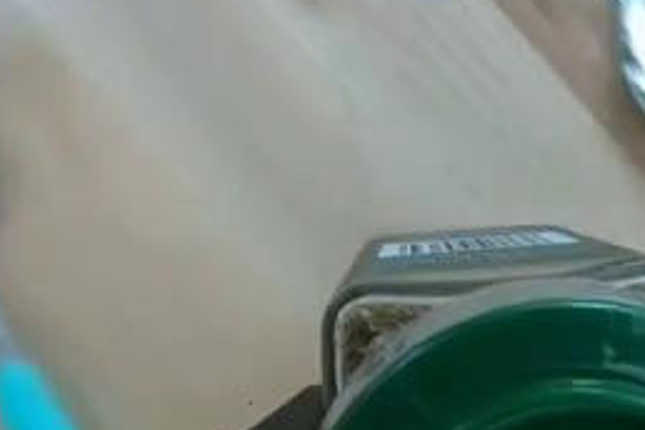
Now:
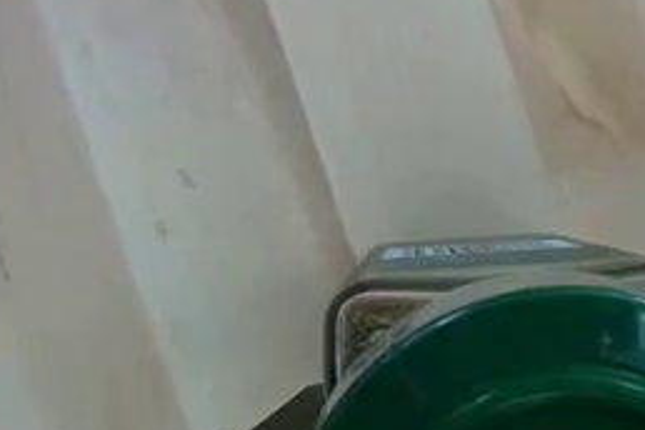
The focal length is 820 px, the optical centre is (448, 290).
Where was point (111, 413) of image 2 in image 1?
out of view
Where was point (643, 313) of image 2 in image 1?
moved
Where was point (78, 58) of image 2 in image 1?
out of view
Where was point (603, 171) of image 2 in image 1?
out of view
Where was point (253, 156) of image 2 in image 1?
out of view
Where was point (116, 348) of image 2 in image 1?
out of view
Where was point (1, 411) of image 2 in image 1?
out of view
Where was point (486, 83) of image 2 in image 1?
out of view
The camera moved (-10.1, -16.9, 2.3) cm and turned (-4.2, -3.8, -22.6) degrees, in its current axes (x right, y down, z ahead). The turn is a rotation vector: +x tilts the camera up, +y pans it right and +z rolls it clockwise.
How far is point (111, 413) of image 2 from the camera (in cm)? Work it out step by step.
Same point in image 1: out of view, so can't triangulate
Depth by eye ≈ 17.3 cm
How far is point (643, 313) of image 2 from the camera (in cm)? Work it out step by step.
Same point in image 1: it moved, so can't triangulate
Depth by eye ≈ 6.8 cm
